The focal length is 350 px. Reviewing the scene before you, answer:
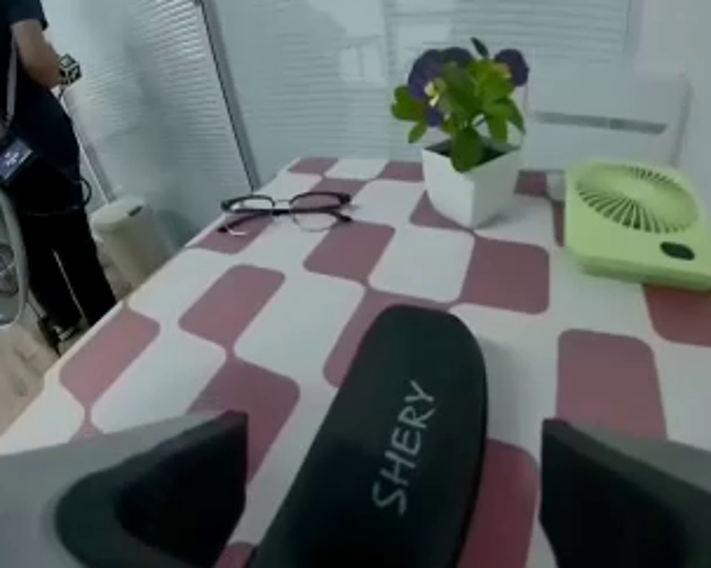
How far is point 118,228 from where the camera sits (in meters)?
1.35

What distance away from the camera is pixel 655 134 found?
54.2 centimetres

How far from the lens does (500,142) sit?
25.4cm

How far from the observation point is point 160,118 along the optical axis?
116.7 cm

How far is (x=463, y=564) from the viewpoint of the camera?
127 millimetres

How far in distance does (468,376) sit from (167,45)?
1317 millimetres

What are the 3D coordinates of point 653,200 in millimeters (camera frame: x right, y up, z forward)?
(251, 66, 235)

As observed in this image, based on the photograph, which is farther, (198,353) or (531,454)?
(198,353)

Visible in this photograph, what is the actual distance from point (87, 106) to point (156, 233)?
26.66 inches

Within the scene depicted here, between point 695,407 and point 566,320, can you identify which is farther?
point 566,320

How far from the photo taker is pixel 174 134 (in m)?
1.19

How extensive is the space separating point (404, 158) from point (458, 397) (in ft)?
2.87

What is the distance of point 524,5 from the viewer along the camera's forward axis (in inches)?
21.50

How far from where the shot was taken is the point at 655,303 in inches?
7.97

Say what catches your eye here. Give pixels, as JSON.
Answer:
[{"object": "black glasses case", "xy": [378, 479]}]

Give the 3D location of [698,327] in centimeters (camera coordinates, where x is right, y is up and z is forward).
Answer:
(23.0, -3.6, 17.9)

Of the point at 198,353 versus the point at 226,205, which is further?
the point at 226,205
